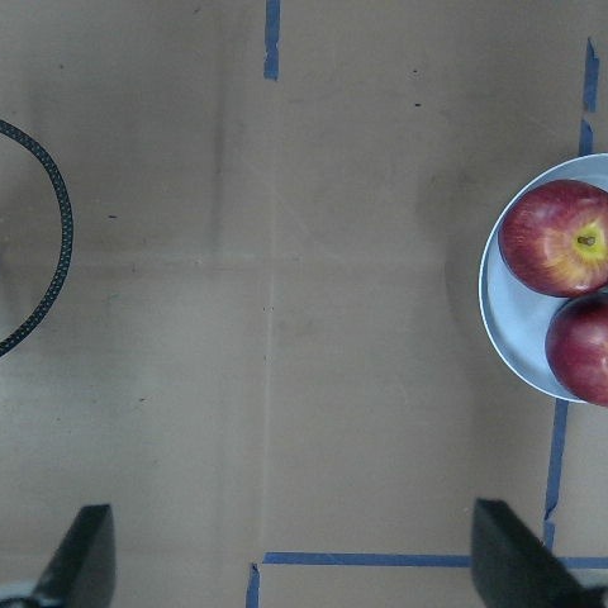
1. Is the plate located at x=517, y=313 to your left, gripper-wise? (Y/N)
N.
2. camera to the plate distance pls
~443mm.
